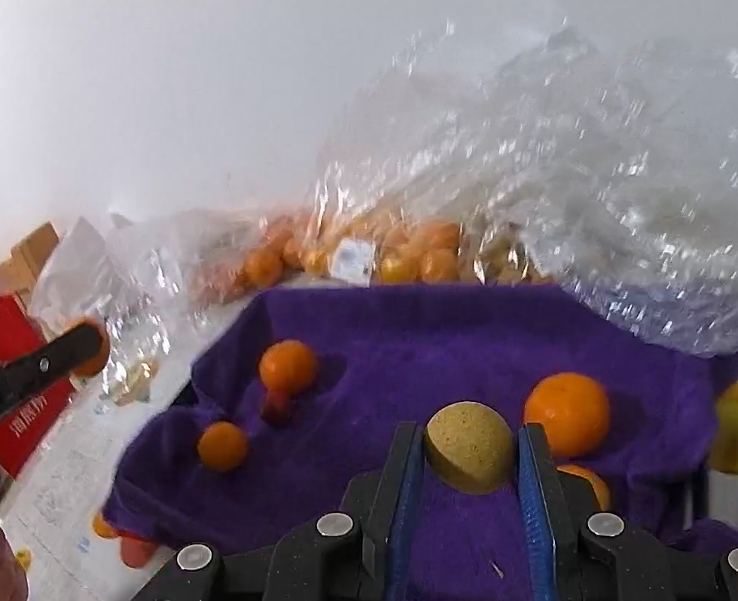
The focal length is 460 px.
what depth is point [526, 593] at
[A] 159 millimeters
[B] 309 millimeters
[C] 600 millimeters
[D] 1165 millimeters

[A]

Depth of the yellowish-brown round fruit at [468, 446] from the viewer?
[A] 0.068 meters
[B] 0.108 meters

[B]

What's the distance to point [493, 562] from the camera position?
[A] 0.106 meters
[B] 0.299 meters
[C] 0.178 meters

[C]

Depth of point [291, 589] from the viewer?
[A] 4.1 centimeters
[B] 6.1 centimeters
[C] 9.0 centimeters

[B]

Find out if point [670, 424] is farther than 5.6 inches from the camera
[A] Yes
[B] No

[A]

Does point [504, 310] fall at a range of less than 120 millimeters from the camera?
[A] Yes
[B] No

[B]

